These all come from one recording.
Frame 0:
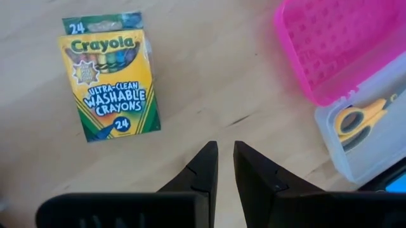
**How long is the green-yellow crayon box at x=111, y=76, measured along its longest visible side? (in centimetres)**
approx. 11.8 centimetres

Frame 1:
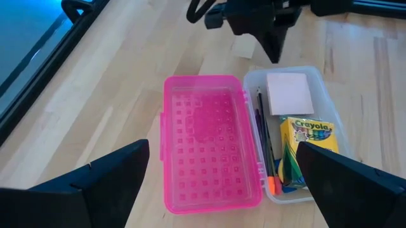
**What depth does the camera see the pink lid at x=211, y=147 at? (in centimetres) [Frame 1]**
approx. 33.5 centimetres

